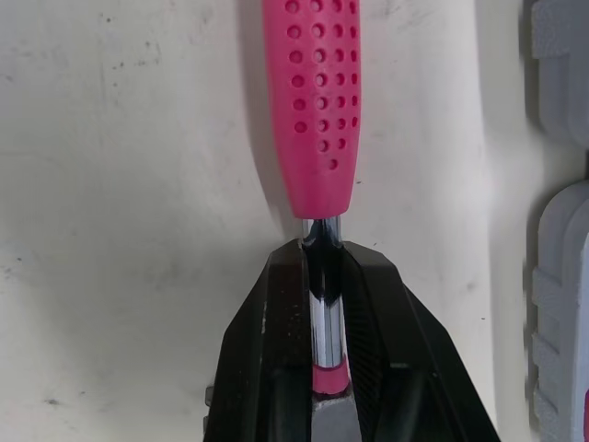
Give me the range from the camera to the surface at (430, 159). Give it in centimeters. No need to be exact.
10cm.
Range to the surface at (102, 398) (centimeters)? No need to be exact.
10cm.
camera to the surface at (72, 65) distance pls
Give it in centimeters. No need to be exact.
8cm.
Find the distance between the surface at (357, 29) and the surface at (102, 398). Give it in centimeters. No need to be exact.
12cm.
Work out how far the surface at (233, 134) is from the camera's viewpoint. Give it in centimeters. No need to be exact.
9cm.
In this picture, how far from the camera is the surface at (128, 277) (centimeters)? No need to be exact.
9cm.
I want to know how far the surface at (419, 111) is from the camera. Give it in centimeters. No need to be exact.
9cm.
How far is it from the surface at (430, 159) over to the surface at (233, 134) (centimeters)? No need to be exact.
5cm.
